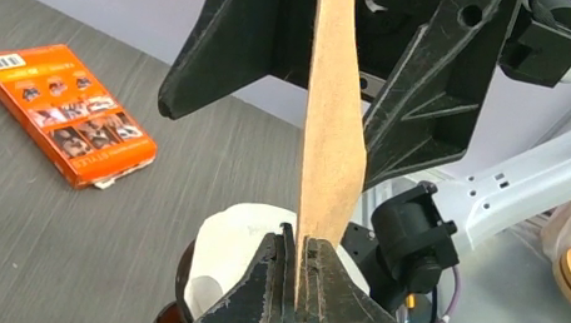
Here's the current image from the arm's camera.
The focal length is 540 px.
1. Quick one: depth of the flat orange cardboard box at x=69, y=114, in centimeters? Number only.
57.0
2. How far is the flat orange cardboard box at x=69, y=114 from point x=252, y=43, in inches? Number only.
14.8
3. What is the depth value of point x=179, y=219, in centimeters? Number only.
57.5
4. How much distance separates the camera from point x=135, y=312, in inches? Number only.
18.8
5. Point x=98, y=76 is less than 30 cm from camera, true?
No
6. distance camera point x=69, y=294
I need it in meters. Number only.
0.461
